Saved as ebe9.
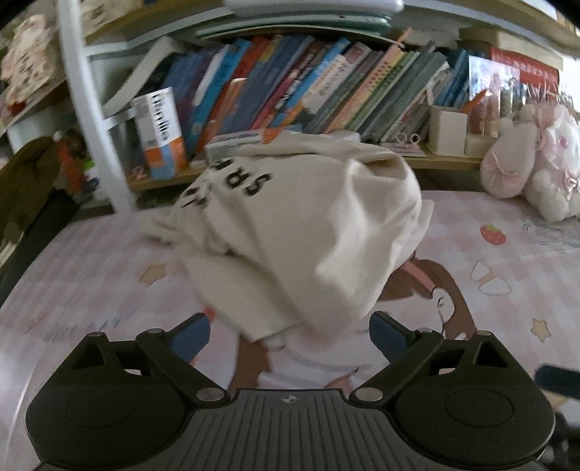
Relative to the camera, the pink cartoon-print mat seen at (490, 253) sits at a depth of nine inches.
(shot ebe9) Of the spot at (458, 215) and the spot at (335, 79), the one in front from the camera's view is the spot at (458, 215).
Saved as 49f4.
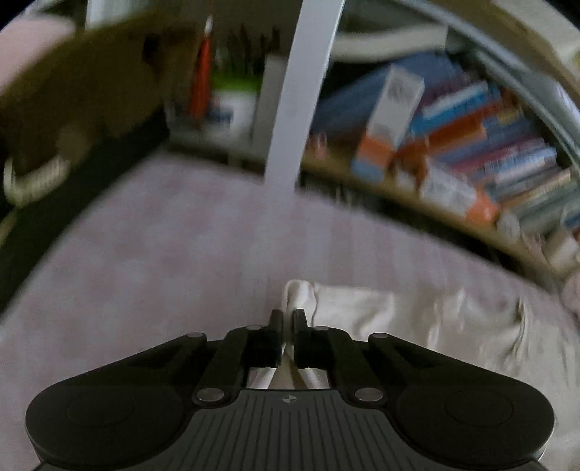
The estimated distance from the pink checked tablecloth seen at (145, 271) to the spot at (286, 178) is eight inches.
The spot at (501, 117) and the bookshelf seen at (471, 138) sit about three inches from each other.
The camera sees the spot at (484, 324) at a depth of ten inches.
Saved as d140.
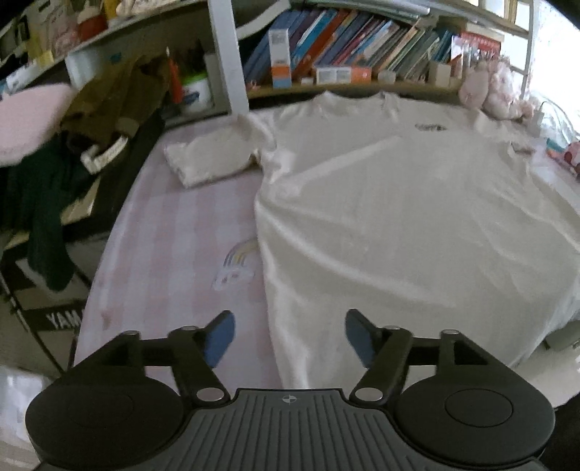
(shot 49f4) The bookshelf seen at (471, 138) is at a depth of twelve inches.
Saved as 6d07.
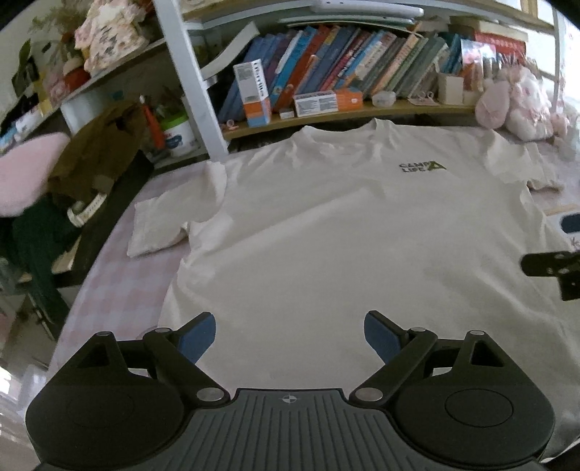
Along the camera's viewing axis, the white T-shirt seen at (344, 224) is twelve inches out.
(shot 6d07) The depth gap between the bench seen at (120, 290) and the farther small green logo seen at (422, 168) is two inches.
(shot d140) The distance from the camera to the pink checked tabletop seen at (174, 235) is twelve inches.
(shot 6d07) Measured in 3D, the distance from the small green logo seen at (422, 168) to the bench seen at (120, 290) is nineteen inches.
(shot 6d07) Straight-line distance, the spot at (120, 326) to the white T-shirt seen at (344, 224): twelve inches.
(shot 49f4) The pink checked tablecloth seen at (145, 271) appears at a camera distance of eight inches.
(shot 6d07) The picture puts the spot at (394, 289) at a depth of nine inches.
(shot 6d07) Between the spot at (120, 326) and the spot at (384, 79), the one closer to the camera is the spot at (120, 326).
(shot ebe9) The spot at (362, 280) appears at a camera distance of seven inches.
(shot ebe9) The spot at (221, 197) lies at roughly ten inches from the camera.
